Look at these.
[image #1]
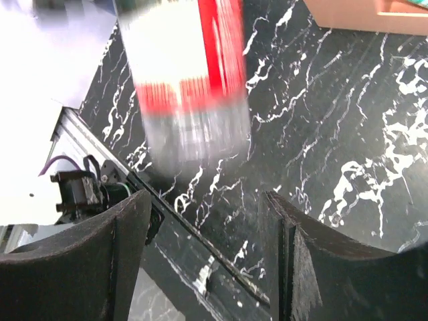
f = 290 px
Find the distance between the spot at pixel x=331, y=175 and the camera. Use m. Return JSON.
{"value_m": 0.358}
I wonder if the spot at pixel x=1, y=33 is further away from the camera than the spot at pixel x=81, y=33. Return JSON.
{"value": false}
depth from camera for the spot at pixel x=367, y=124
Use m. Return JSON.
{"value_m": 0.339}
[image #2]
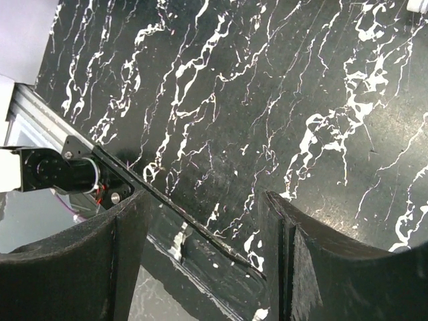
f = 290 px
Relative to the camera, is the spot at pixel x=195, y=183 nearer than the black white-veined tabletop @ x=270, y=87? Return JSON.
{"value": false}
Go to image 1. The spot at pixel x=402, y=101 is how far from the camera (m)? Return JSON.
{"value_m": 0.321}
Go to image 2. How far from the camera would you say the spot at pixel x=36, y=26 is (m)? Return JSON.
{"value_m": 0.617}
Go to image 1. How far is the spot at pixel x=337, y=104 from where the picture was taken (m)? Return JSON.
{"value_m": 0.361}
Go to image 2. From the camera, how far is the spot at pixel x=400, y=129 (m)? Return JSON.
{"value_m": 0.304}
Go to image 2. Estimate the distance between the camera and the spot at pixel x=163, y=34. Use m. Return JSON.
{"value_m": 0.460}
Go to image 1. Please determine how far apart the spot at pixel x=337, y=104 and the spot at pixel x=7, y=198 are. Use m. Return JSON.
{"value_m": 0.441}
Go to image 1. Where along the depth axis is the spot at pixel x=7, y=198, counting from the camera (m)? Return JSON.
{"value_m": 0.379}
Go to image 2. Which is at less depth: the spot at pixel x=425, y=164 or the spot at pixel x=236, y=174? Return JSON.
{"value": "spot at pixel x=425, y=164"}
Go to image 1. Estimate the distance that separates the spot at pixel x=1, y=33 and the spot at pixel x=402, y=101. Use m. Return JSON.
{"value_m": 0.682}
